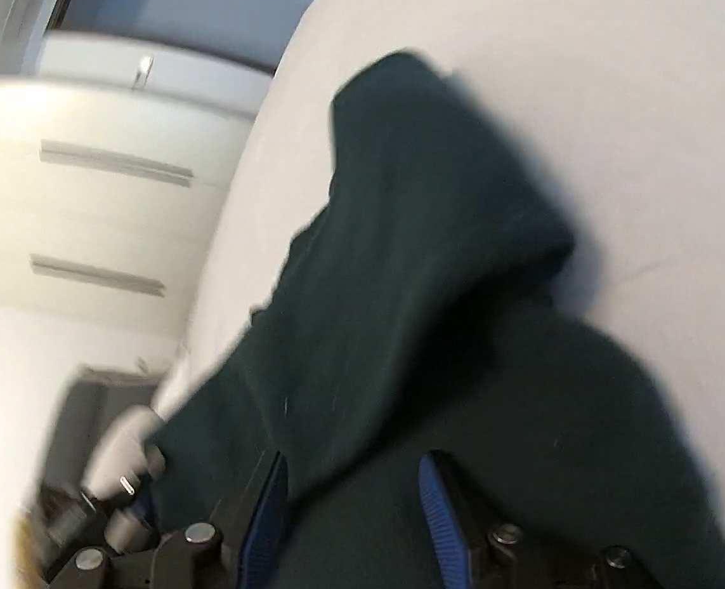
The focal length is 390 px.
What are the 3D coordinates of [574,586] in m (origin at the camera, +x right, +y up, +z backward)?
(0.043, -0.055, -0.052)

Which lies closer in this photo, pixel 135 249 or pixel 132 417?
pixel 132 417

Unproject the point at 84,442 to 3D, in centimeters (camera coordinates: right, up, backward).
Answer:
(-135.3, -65.5, -142.9)

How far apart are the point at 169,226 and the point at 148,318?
0.706m

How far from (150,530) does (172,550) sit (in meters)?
0.254

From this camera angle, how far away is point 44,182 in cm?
163.3

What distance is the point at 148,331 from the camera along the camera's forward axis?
2447 mm

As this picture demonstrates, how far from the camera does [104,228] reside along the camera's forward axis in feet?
6.392

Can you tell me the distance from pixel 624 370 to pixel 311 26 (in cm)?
85.2

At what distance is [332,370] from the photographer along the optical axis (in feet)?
0.561

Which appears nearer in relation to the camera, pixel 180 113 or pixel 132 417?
pixel 132 417

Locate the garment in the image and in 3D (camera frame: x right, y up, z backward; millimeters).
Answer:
[446,332], at (27, -12, -124)

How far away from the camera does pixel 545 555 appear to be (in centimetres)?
5.9

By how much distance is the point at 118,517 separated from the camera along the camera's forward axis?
219 mm

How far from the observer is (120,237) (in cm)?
202.9

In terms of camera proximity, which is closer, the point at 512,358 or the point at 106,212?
the point at 512,358

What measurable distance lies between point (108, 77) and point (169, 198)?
2.964 ft

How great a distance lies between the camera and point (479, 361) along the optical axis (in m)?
0.112
